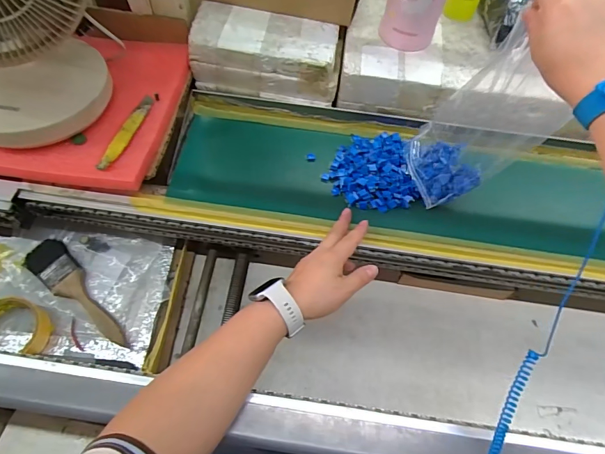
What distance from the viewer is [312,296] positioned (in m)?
0.41

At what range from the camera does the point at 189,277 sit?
573 millimetres

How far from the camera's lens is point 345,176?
53.3 cm

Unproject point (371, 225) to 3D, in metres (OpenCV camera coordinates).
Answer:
(0.086, -0.001, 0.502)

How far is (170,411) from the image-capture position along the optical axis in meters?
0.33

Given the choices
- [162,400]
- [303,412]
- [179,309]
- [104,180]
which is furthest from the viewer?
[179,309]

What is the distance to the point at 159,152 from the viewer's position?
1.734 ft

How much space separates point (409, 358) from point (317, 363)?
0.13 m

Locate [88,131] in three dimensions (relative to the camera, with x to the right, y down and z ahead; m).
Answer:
(-0.281, -0.126, 0.516)

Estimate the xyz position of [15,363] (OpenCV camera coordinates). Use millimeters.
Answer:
(-294, 139, 401)

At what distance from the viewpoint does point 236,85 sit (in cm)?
61.6

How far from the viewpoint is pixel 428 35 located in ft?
1.92

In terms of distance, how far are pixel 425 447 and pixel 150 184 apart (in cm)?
43.8

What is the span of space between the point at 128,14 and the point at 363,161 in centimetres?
40.3

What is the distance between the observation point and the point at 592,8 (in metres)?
0.29

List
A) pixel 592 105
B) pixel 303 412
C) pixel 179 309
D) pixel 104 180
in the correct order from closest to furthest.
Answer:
1. pixel 592 105
2. pixel 303 412
3. pixel 104 180
4. pixel 179 309

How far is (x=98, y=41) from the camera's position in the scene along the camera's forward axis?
562mm

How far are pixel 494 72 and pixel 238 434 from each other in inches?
22.32

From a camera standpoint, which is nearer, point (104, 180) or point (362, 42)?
point (104, 180)

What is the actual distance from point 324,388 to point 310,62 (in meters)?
0.45

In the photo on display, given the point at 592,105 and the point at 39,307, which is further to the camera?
the point at 39,307

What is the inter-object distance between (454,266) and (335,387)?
0.22 metres

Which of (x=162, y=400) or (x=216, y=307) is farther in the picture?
(x=216, y=307)
